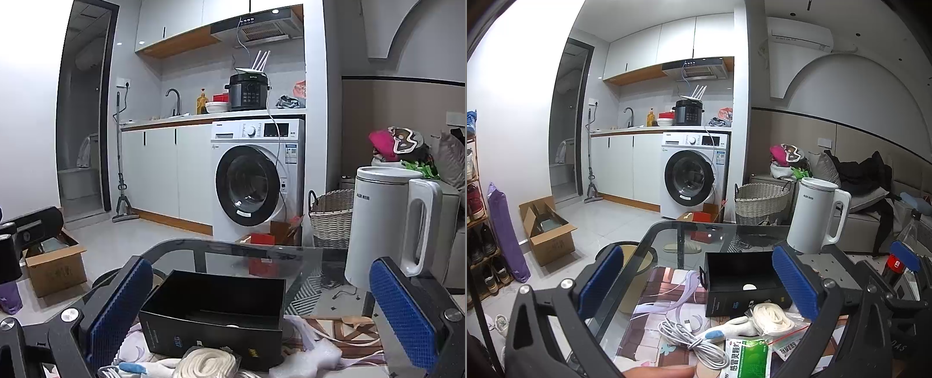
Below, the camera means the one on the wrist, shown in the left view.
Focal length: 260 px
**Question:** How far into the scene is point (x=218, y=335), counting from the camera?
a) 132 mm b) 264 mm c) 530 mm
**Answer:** b

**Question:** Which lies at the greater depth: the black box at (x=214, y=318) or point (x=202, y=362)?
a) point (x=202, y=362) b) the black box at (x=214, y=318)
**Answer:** b

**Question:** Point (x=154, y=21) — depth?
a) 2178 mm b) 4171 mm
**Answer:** a

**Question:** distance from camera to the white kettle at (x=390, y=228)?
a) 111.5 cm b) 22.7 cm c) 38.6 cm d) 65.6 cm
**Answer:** c

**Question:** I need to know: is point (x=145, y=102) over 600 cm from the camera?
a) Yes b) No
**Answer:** b

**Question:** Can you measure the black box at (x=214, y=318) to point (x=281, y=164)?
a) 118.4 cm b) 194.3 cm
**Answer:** a

